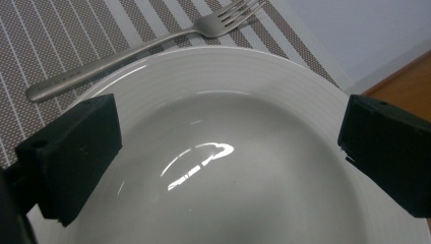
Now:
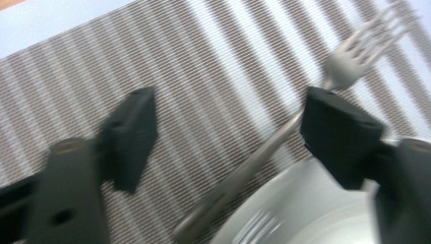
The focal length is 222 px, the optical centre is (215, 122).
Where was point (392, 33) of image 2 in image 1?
[251, 7]
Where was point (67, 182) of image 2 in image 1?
on the gripper
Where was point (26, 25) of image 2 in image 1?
out of view
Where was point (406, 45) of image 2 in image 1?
[262, 16]
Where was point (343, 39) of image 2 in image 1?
[215, 10]
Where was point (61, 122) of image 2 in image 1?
out of view
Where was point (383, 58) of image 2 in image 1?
[245, 23]
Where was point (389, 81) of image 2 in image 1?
[250, 38]
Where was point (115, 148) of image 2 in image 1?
on the gripper
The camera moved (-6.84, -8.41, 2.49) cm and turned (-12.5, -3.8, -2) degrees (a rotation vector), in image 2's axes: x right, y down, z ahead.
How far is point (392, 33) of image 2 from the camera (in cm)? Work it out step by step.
Same point in image 1: (251, 7)
Lens distortion: small
Corrected for the turn = (251, 7) rotated by (12.5, 3.8, 2) degrees = (279, -64)
Parallax in x = 279 - 392 = -113 px
Pixels from centre = 279 - 215 = 64 px
Depth = (focal length × move right - pixels from centre × move ahead) / parallax = (222 × (-6.84) - 64 × 2.49) / (-113) = (-1518.48 - 159.36) / (-113) = -1677.84 / (-113) = 14.8 cm
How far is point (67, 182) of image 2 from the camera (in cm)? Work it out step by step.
Same point in image 1: it moves with the camera, so can't triangulate
Depth by eye ≈ 5.7 cm
